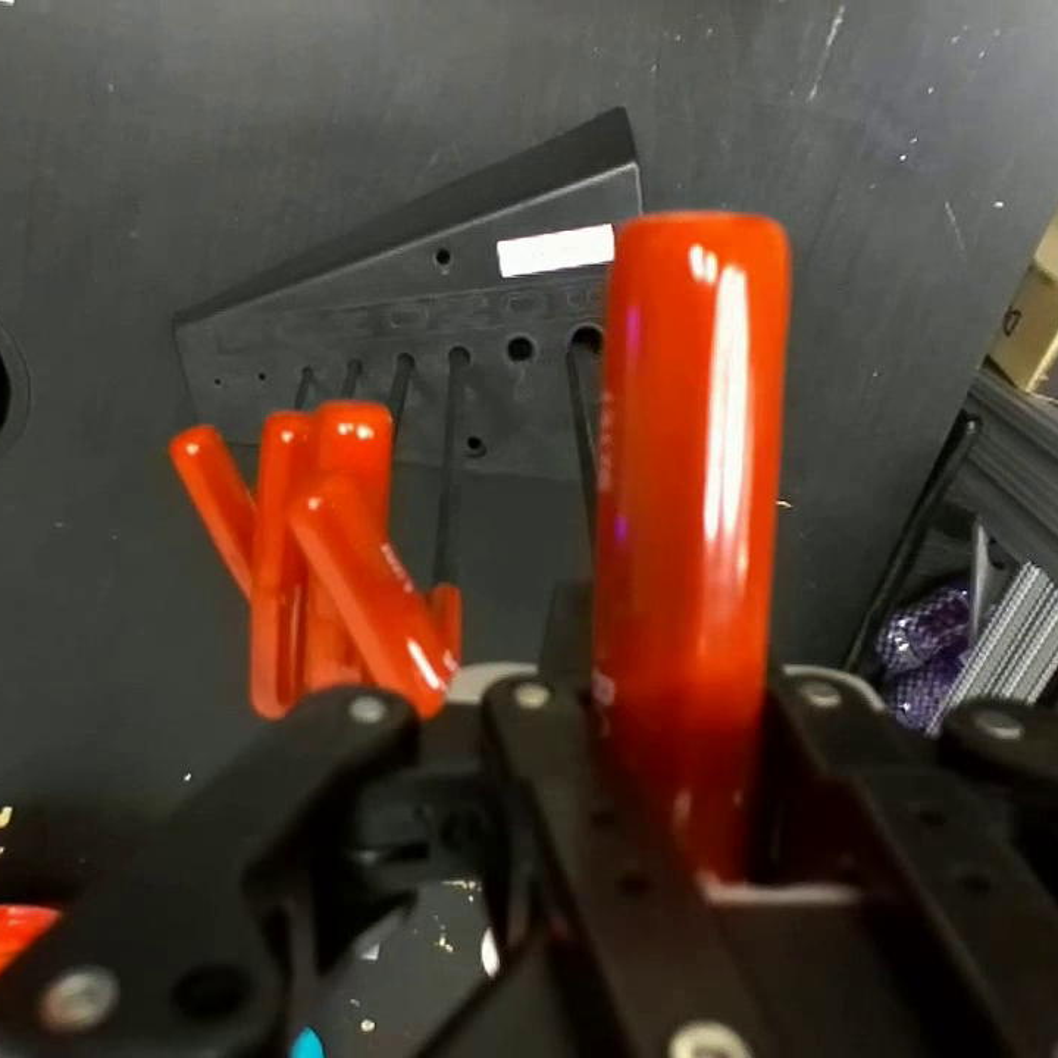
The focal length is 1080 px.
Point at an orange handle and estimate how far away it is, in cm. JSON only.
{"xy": [703, 262], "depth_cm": 12.0}
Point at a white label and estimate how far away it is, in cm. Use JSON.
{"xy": [534, 254], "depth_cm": 39.2}
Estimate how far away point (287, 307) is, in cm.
42.2
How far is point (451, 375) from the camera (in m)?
0.422
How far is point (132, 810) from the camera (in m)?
0.561
